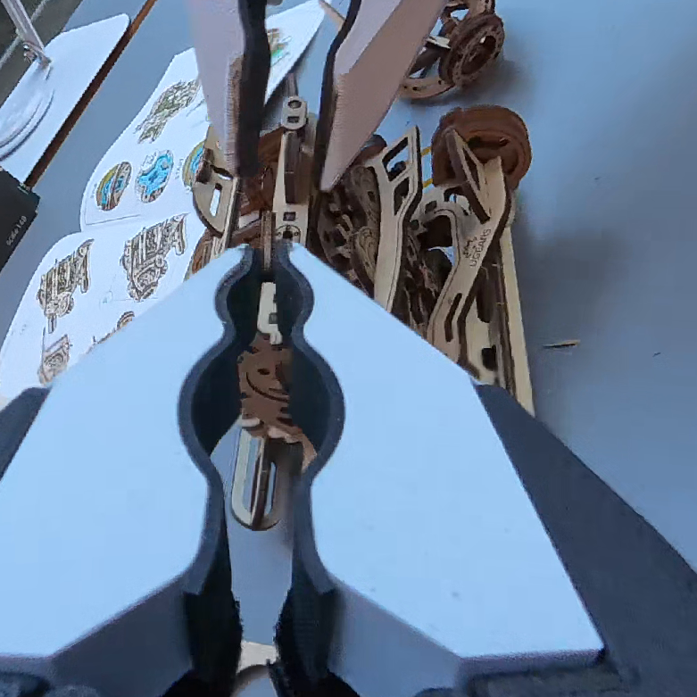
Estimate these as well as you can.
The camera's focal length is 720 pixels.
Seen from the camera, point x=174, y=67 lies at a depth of 0.47 m.
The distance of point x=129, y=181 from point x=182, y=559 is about 0.36 m.
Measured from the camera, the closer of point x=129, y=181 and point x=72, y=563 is point x=72, y=563.
